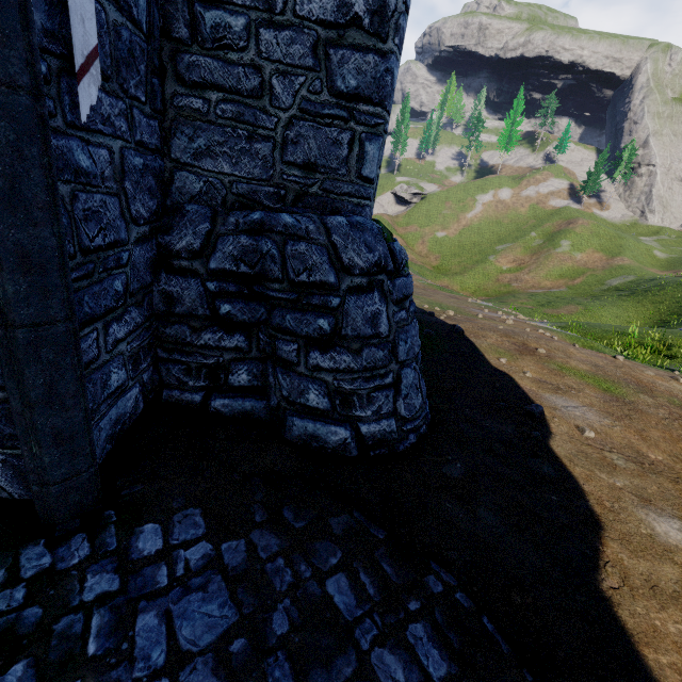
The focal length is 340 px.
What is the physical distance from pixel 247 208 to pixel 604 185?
91.9 m

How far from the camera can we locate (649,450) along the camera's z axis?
5.62m

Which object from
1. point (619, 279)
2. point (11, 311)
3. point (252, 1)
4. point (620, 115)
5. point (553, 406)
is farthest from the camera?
point (620, 115)

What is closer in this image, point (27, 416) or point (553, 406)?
point (27, 416)

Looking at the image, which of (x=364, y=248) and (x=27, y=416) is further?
(x=364, y=248)

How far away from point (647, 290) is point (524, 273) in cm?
1596

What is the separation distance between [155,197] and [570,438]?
689cm

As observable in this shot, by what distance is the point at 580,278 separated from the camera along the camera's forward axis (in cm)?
4850

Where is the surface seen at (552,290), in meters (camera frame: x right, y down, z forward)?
(29.14, -6.97, 46.97)

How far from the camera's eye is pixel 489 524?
3.62 metres

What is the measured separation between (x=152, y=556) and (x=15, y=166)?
9.62 ft

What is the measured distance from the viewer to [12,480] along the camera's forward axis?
2.94 metres

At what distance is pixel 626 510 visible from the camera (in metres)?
4.16

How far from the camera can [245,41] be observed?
378 centimetres

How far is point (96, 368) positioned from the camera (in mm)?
3246

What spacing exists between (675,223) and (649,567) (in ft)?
284

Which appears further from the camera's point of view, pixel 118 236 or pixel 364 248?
pixel 364 248

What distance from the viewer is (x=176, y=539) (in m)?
2.99

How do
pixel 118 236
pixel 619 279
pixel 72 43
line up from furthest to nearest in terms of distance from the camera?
pixel 619 279 → pixel 118 236 → pixel 72 43

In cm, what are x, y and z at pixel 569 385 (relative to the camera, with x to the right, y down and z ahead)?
(504, 97, 751)

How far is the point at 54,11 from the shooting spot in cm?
228

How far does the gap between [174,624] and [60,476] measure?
1441 millimetres

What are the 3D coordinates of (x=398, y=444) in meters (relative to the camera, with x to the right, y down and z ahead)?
(0.75, 1.36, 4.46)
